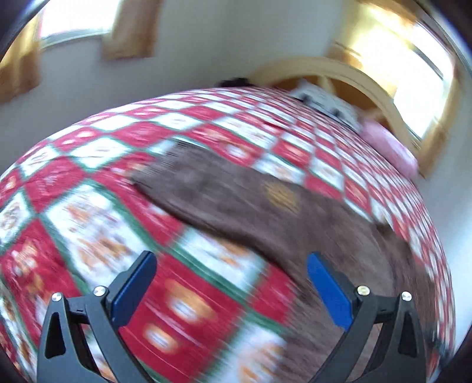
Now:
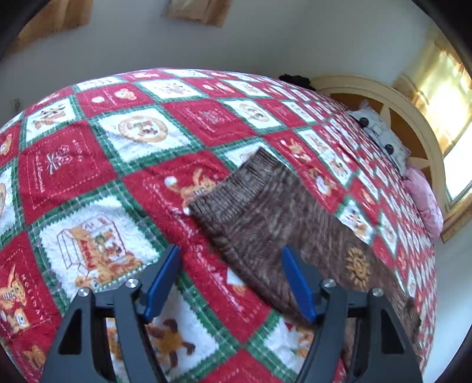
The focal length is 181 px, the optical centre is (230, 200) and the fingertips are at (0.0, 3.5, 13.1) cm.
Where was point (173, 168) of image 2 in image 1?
[119, 164]
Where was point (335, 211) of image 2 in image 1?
[249, 164]
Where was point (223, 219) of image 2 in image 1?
[150, 180]
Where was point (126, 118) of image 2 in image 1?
[87, 147]
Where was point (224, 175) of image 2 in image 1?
[151, 160]
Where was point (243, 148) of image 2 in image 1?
[165, 143]
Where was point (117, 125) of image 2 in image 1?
[83, 152]
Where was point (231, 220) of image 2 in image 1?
[155, 180]
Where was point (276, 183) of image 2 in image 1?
[187, 156]
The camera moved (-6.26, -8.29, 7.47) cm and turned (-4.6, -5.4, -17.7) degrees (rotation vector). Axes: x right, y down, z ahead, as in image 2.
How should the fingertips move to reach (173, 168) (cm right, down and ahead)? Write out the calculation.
In image 1: (119, 164)
Lens distortion: too large to triangulate
Depth ≈ 14.8 cm
Right of the camera ≈ -4.9 cm
Down from the camera ≈ -2.8 cm
Offset = (right, down, depth) - fingertips = (-4.9, -2.8, 14.8) - (0.0, 3.5, 13.1) = (-4.9, -6.3, 1.7) cm
Between the fingers? no
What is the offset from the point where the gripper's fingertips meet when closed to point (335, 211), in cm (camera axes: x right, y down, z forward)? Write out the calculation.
In image 1: (249, 164)
Lens distortion: too large to triangulate
Depth ≈ 21.9 cm
Right of the camera ≈ 14.4 cm
Down from the camera ≈ 1.5 cm
Offset = (right, down, depth) - fingertips = (14.4, 1.5, 21.9) - (0.0, 3.5, 13.1) = (14.4, -2.0, 8.8) cm
Between the fingers? no
